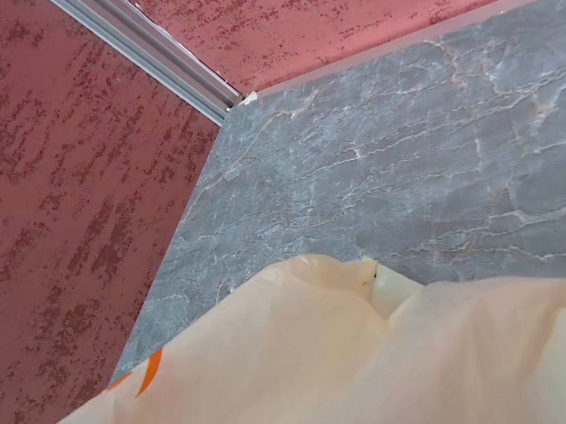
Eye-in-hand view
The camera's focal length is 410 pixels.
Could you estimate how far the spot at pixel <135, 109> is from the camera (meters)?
Approximately 0.530 m
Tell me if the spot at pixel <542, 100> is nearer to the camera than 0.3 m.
Yes
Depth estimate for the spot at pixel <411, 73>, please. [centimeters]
Approximately 30.6 cm
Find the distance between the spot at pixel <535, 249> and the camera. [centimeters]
Approximately 17.6 cm
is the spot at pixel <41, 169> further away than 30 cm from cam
Yes
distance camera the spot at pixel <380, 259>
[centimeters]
Approximately 25.0 cm
